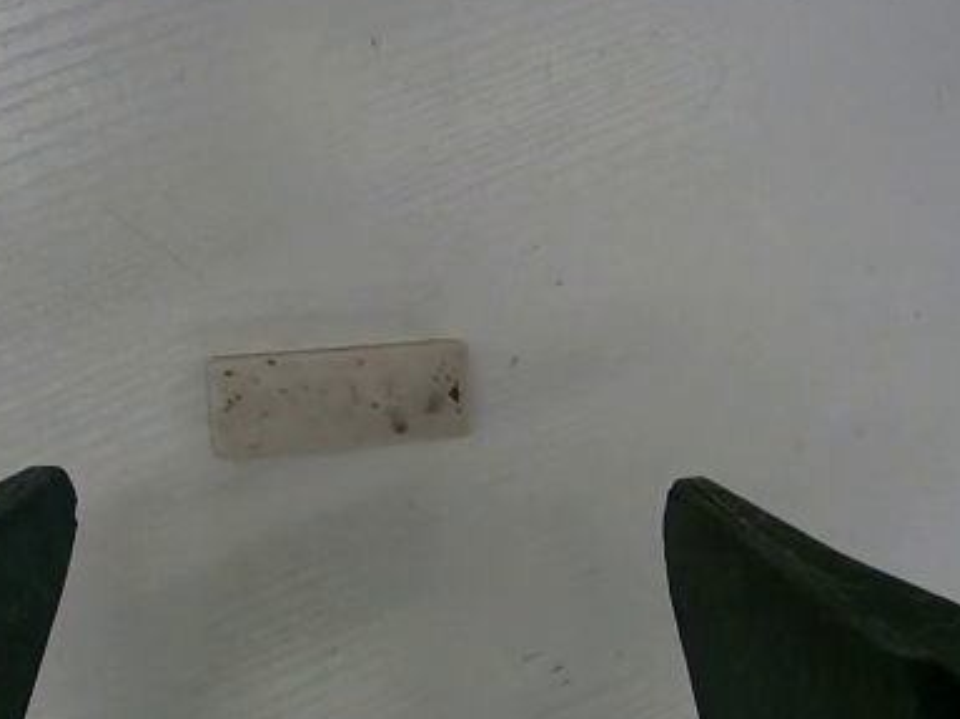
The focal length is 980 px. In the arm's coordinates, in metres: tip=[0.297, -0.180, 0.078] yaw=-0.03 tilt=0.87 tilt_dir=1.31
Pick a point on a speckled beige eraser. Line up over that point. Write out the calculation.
Speckled beige eraser: at (317, 402)
Going straight down, the gripper lands at: (305, 454)
Gap right in the image ≈ 0.002 m
Gap up in the image ≈ 0.010 m
Image right, in the arm's axes = (cos(yaw), sin(yaw)) = (cos(-0.03), sin(-0.03)) = (1.000, -0.030)
Image up, in the arm's axes = (-sin(yaw), cos(yaw)) = (0.030, 1.000)
Move = gap right × image right + gap up × image up = 0.002 × (1.000, -0.030) + 0.010 × (0.030, 1.000) = (0.002, 0.010) m
Goal = tip + move = (0.297, -0.180) + (0.002, 0.010) = (0.299, -0.170) m
Length of the move = √(0.002² + 0.010²) = 0.010 m
Lined up to begin with (within 0.02 m)? 0.010 < 0.02, so yes
